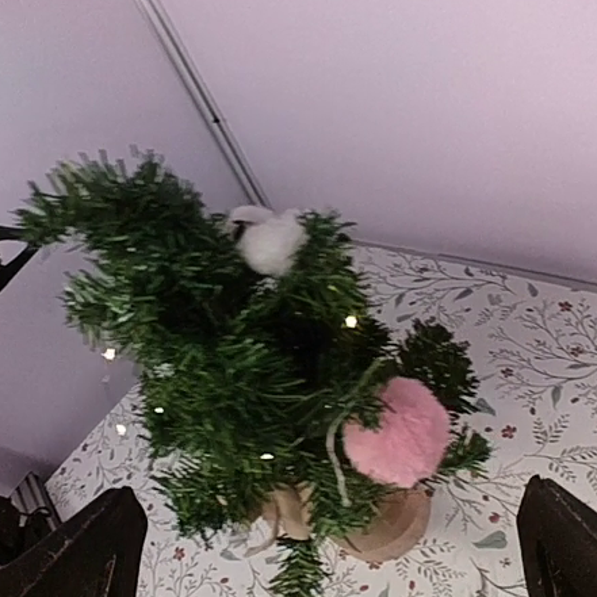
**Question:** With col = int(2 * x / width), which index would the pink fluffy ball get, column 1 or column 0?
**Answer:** column 1

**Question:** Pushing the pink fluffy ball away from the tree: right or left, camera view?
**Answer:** right

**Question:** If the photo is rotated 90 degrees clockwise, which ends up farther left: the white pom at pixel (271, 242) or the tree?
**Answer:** the tree

